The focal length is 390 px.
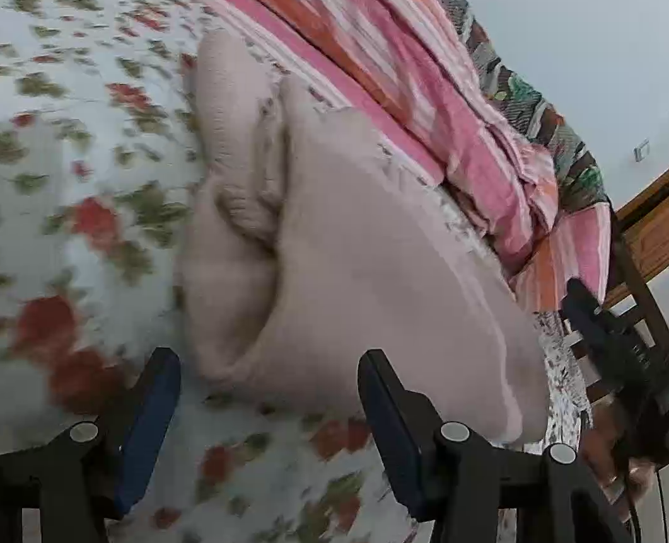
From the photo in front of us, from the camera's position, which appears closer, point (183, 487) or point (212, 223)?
point (183, 487)

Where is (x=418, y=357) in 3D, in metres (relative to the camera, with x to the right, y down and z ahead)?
(0.036, 0.036, 0.159)

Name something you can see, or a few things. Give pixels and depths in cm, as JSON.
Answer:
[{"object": "pale pink knitted garment", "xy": [339, 249], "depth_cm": 14.6}]

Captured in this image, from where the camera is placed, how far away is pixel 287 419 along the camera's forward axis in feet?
0.43

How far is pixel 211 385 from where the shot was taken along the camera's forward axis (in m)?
0.12

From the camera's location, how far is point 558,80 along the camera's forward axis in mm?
771

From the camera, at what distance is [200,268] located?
12.5 centimetres

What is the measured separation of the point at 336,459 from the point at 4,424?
0.392 feet

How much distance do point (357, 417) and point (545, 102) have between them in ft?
2.77

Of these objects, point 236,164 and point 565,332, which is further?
point 565,332

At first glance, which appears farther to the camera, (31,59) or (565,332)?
(565,332)

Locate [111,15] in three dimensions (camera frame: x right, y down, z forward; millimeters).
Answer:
(-127, -156, 166)

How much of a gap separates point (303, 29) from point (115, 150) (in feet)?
1.36

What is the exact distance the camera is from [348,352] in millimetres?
135

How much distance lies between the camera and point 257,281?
133mm

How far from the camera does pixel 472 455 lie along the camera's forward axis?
2.84 inches

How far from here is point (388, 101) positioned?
52.6 centimetres

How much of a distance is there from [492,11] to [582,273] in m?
0.56
